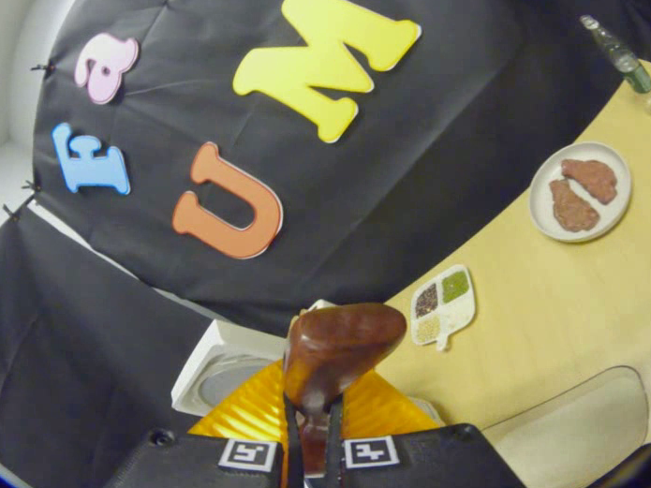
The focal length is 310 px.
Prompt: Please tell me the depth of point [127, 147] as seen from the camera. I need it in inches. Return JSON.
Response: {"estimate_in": 27}

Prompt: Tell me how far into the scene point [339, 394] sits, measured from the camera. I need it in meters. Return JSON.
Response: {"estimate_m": 0.09}

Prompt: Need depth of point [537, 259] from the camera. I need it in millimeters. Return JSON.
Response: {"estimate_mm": 430}

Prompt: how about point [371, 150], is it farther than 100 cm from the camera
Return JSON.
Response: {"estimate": false}

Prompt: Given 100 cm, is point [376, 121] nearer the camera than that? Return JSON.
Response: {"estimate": true}

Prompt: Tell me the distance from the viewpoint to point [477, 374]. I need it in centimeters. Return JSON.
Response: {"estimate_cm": 42}

